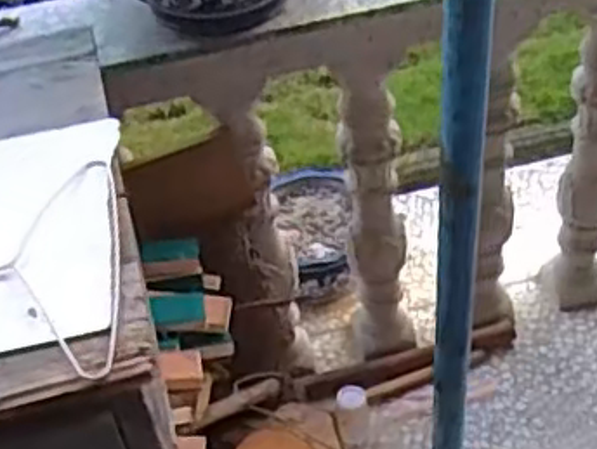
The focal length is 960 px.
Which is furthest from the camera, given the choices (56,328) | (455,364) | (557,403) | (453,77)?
(557,403)

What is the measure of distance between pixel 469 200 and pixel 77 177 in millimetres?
485

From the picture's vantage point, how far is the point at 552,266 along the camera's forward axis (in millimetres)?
1833

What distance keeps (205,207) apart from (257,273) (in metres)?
0.15

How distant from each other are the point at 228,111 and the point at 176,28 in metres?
0.13

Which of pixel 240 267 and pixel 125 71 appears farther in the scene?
pixel 240 267

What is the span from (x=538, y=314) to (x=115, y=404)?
3.809 feet

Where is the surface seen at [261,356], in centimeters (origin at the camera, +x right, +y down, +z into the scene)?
(-5.7, 20.2, 146.6)

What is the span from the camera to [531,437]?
1598mm

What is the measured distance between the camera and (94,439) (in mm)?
818

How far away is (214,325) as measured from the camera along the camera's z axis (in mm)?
1174

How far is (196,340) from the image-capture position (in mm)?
1189

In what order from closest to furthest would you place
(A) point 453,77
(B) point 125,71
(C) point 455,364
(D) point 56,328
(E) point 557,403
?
(A) point 453,77, (C) point 455,364, (D) point 56,328, (B) point 125,71, (E) point 557,403

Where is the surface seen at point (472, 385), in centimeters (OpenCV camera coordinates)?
(30.9, 28.6, 167.7)

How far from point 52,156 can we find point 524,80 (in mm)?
748

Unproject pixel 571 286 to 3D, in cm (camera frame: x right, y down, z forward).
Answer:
(51.4, 11.7, 178.3)

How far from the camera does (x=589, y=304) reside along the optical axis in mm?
1785

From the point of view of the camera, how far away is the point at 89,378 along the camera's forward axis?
0.77 meters

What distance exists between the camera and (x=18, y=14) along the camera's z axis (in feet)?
4.13

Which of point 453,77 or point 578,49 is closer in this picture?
point 453,77

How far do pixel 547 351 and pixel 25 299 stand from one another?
114.4 cm

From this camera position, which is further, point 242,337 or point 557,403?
point 557,403

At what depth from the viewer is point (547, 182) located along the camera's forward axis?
1.99 meters
